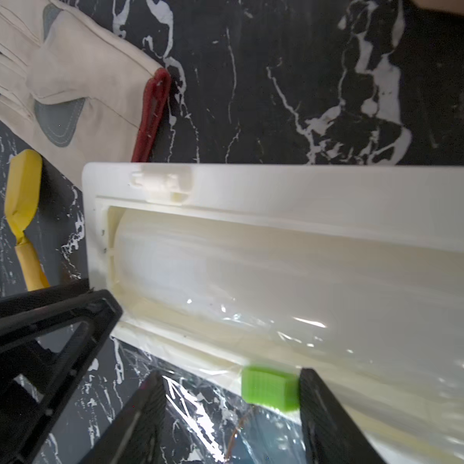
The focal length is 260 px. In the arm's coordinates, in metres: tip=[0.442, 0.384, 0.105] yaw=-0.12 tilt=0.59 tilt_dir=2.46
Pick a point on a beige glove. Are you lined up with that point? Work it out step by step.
Beige glove: pixel (82, 89)
Going straight down, the gripper lands at: (299, 300)
Error right in the picture: about -0.191 m
Error up in the picture: about 0.144 m
Picture right, in the arm's axes = (cos(yaw), sin(yaw)) = (cos(-0.12), sin(-0.12)) = (0.993, -0.120)
Picture up, in the arm's axes = (-sin(yaw), cos(yaw)) = (0.120, 0.993)
Move = error right * picture right + error up * picture up = -0.191 * (0.993, -0.120) + 0.144 * (0.120, 0.993) = (-0.172, 0.166) m
Target = tip + move = (0.442, 0.384) + (-0.172, 0.166) = (0.270, 0.550) m
Distance to move = sqrt((-0.172)^2 + 0.166^2) = 0.239 m
Lined up (within 0.02 m)? 0.239 >= 0.02, so no
